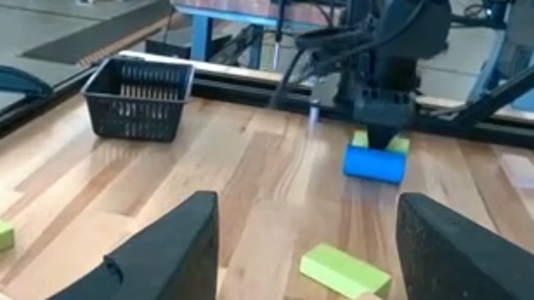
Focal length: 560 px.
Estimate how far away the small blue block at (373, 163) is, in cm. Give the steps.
Real size ≈ 6.2 cm
Edge pixels: (346, 159), (404, 169)
Apparent size = sqrt((404 - 346)^2 + (169 - 159)^2) = 59 px
Distance from the camera = focal length * real size / apparent size = 560 * 6.2 / 59 = 58.8 cm
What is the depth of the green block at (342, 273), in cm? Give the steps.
Real size ≈ 6.4 cm
Edge pixels: (305, 255), (385, 293)
Apparent size = sqrt((385 - 305)^2 + (293 - 255)^2) = 89 px
Distance from the camera = focal length * real size / apparent size = 560 * 6.4 / 89 = 40.3 cm
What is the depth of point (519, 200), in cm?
58.5
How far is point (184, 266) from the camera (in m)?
0.074
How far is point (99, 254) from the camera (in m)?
0.420
